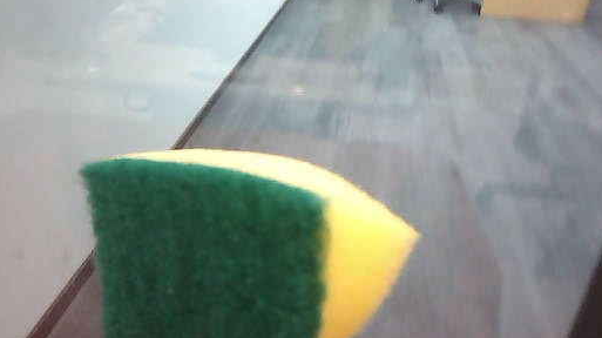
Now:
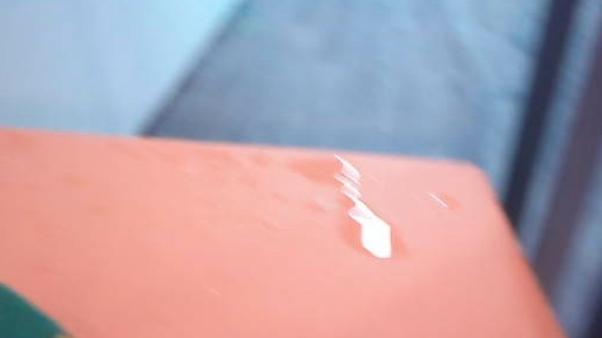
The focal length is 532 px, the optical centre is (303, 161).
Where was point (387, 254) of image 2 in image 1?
out of view
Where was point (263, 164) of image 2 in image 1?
out of view
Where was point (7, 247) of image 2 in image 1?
out of view
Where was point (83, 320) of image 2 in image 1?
out of view
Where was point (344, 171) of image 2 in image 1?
out of view
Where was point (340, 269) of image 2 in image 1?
out of view
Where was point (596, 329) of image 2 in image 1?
out of view
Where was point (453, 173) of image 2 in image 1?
out of view
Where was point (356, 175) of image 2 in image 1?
out of view
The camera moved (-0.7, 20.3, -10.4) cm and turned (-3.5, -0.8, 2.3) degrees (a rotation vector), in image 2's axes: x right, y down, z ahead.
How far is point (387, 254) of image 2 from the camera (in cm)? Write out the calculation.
Same point in image 1: out of view, so can't triangulate
Depth by eye ≈ 40.2 cm
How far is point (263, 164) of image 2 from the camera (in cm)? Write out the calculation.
Same point in image 1: out of view, so can't triangulate
Depth by eye ≈ 50.0 cm
